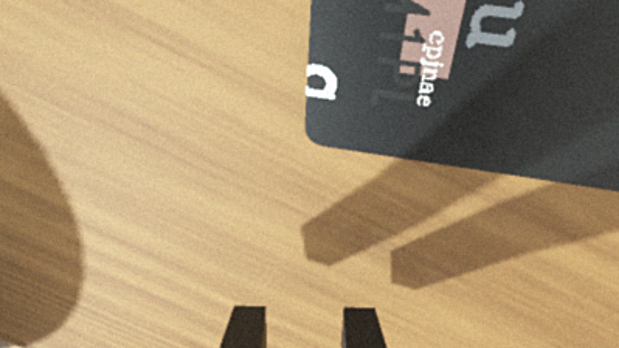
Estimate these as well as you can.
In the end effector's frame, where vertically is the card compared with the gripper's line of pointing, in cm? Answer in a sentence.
According to the wrist camera, the card sits relative to the claw's center line at 5.9 centimeters up.

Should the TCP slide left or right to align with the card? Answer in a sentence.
The lateral correction needed for the card is to the right.

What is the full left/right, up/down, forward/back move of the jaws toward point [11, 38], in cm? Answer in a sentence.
Relative to the gripper's fingertips, point [11, 38] is positioned 4.7 centimeters to the left, 5.1 centimeters up and 1.4 centimeters forward.

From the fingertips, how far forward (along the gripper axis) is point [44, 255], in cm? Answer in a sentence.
Point [44, 255] lies ahead of the gripper tips, along the gripper axis, by 2.2 centimeters.

